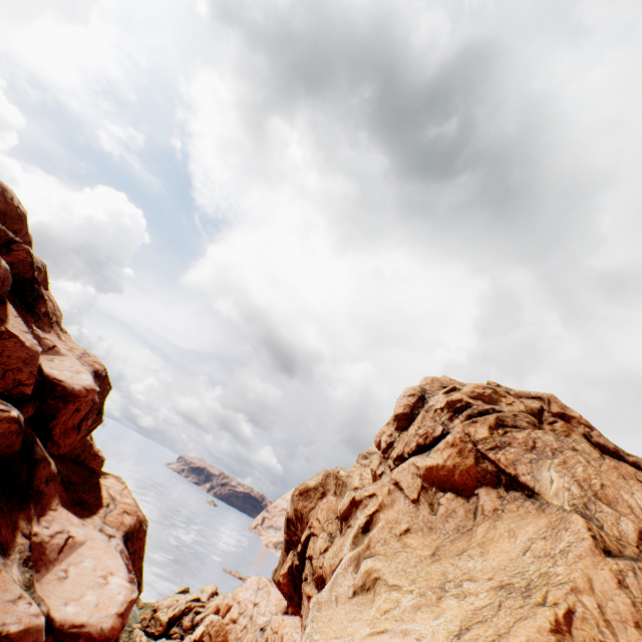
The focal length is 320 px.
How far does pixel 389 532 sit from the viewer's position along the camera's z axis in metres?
18.1

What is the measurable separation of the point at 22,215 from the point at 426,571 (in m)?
42.9

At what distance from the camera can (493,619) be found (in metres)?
12.6

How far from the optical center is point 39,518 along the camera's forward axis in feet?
60.5

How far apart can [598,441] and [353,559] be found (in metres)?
23.1

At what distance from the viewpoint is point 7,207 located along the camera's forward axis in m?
28.7

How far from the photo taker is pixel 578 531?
15523 mm

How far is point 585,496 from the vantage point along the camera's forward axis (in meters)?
18.0

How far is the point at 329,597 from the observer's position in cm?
1522

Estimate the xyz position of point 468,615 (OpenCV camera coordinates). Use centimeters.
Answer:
(605, 1204, 1312)

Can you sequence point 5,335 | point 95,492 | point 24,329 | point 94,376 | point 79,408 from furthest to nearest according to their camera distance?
point 94,376 → point 79,408 → point 95,492 → point 24,329 → point 5,335

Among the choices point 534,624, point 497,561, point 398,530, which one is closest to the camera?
point 534,624

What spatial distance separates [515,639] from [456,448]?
1030 cm

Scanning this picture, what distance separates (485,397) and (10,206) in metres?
44.5

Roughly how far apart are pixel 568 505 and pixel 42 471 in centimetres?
3104

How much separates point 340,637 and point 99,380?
30.5 m

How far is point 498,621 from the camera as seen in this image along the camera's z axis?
40.8ft

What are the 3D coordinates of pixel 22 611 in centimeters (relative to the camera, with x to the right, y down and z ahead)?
(-1227, 1194, 1320)

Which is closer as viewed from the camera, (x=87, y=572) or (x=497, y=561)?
(x=497, y=561)

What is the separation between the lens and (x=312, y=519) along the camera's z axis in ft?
81.5

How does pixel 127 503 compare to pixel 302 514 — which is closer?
pixel 127 503

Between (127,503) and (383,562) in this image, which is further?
(127,503)

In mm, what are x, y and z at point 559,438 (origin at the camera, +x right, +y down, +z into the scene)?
(16409, 8118, 22109)
